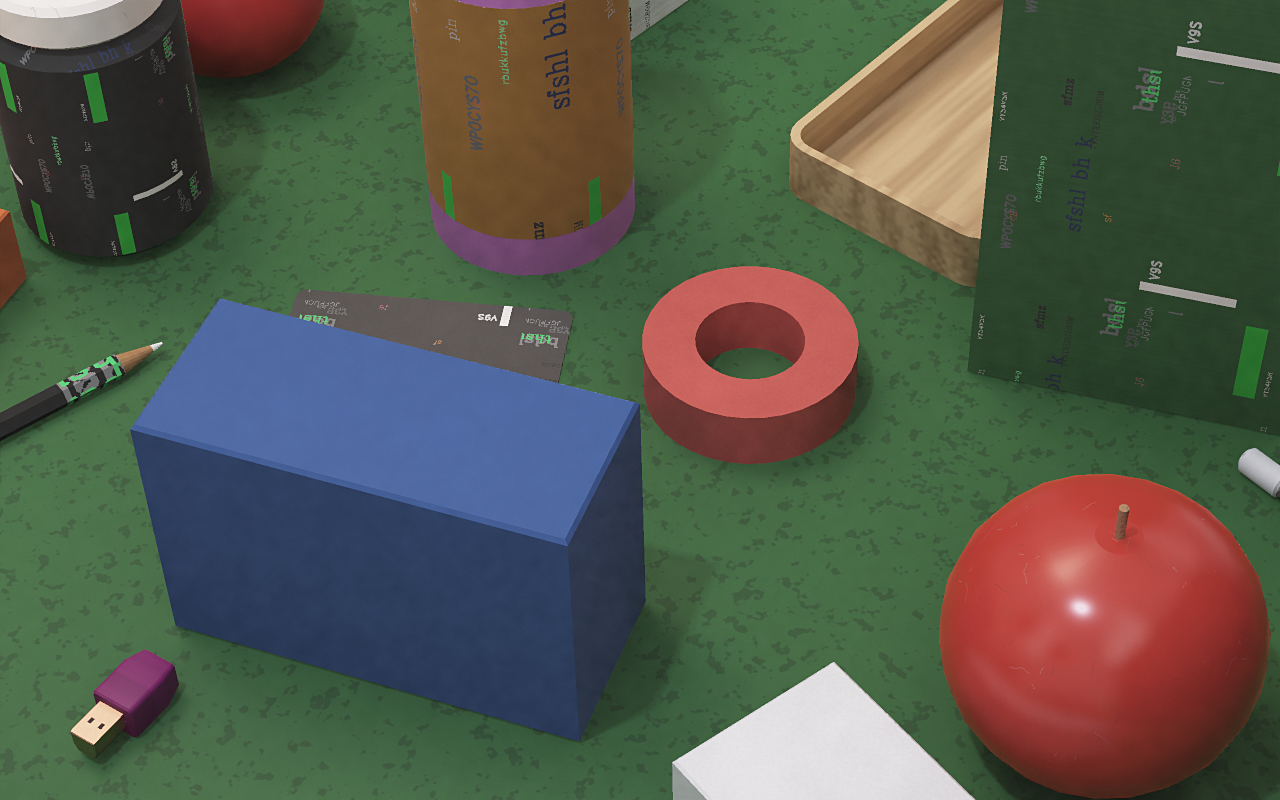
how far is it the plug at (126, 702) to the spot at pixel (203, 74)
About 260 mm.
please estimate depth for the plug at (126, 702)
About 687 mm.
need distance the spot at pixel (1051, 294) to the block at (397, 514)
About 212 mm.
Could you estimate how far the spot at pixel (149, 431) is from the camera?
About 661 mm.
how far apart the spot at pixel (407, 397) and the spot at pixel (131, 44)
About 170 mm.
Is the gap between the camera and the spot at pixel (131, 44) smaller than 2000 mm?
Yes.
Depth of the block at (397, 514) from the viewer?
About 648 mm.
Estimate the camera's range to the spot at pixel (407, 397).
About 667 mm.
